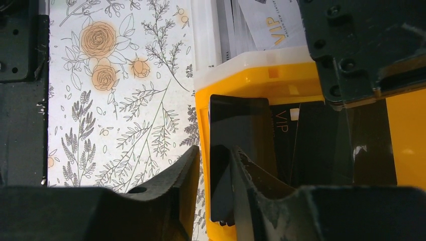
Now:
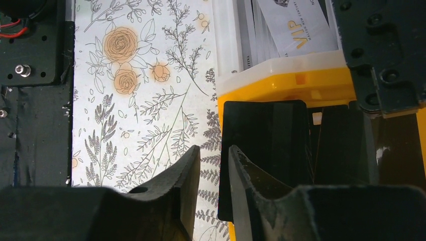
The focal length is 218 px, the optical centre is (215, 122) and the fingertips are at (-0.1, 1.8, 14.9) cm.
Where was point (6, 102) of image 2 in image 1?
out of view
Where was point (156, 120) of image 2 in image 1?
[136, 116]
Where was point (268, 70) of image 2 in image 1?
[242, 64]
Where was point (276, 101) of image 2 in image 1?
[258, 97]
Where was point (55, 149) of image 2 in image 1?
[28, 148]
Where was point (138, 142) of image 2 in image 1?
[118, 140]
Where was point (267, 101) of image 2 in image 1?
[247, 96]
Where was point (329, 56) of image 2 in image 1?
[302, 50]
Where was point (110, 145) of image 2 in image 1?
[89, 143]
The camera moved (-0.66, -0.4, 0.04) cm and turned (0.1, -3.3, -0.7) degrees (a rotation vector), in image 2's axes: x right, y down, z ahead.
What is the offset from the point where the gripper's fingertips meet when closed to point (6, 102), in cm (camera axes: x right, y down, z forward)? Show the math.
Same point in image 1: out of view, so can't triangulate
Estimated depth ≈ 24.1 cm
Right of the camera ≈ -23.4 cm
Down from the camera ≈ -2.3 cm
Offset = (right, down, depth) - fingertips = (-23.4, -2.3, 24.1) - (-0.1, 1.8, 14.9) = (-23.3, -4.1, 9.2) cm
Would the fingertips close on that exact spot? no
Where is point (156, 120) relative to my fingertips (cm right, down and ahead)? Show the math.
Same point in image 1: (136, 116)
Lens distortion: small
Without the rotation = (136, 116) rotated by (-0.1, 3.3, 0.7) degrees = (150, 116)
Shift in x = 150 - 156 = -6 px, too small to triangulate
Estimated depth ≈ 22.2 cm
Right of the camera = (x - centre x) · depth / focal length = (156 - 215) · 22.2 / 218 = -6.0 cm
Down from the camera = (y - centre y) · depth / focal length = (120 - 122) · 22.2 / 218 = -0.2 cm
Offset = (right, down, depth) - fingertips = (-6.0, -0.2, 22.2) - (-0.1, 1.8, 14.9) = (-5.9, -2.0, 7.3) cm
Would the fingertips close on that exact spot? no
